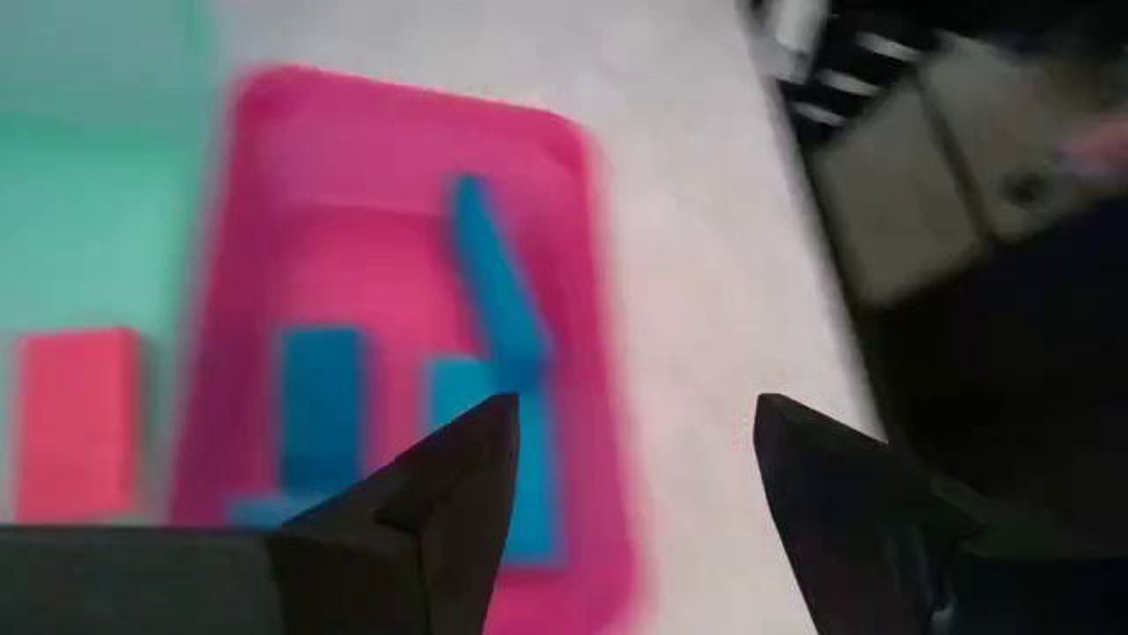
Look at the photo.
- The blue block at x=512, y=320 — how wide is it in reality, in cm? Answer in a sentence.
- A gripper closing on the blue block at x=512, y=320 needs an opening of about 2.1 centimetres.
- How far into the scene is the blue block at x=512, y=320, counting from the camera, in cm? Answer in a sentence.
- The blue block at x=512, y=320 sits 21.6 centimetres from the camera.
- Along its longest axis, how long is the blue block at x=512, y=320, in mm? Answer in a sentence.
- Judging from the image, the blue block at x=512, y=320 is about 91 millimetres long.
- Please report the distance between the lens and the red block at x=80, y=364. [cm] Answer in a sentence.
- The red block at x=80, y=364 sits 17.5 centimetres from the camera.
